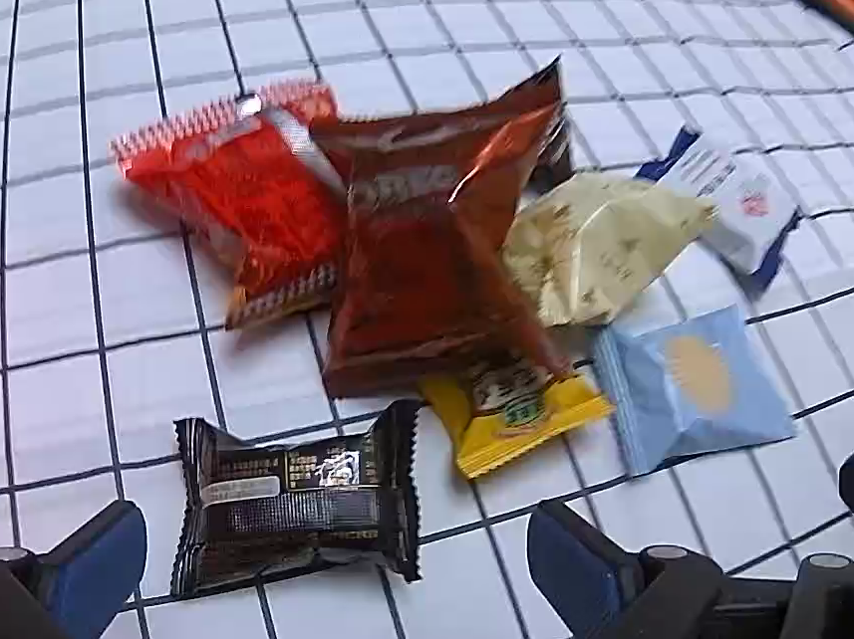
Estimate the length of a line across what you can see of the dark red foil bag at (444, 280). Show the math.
True span ≈ 8.6 cm
Endpoints: (437, 112), (449, 375)
Span in the image = sqrt((449 - 437)^2 + (375 - 112)^2) = 263 px
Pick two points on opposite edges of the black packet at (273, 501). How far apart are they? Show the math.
True span ≈ 7.1 cm
Endpoints: (185, 508), (416, 490)
Span in the image = sqrt((416 - 185)^2 + (508 - 490)^2) = 232 px
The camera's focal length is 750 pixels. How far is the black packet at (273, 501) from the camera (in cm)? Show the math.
Distance = focal length * true span / span in the image = 750 * 7.1 / 232 = 23.0 cm
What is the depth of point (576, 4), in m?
0.404
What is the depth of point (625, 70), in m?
0.373
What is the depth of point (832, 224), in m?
0.329
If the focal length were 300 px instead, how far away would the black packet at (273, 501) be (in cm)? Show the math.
Distance = focal length * true span / span in the image = 300 * 7.1 / 232 = 9.2 cm
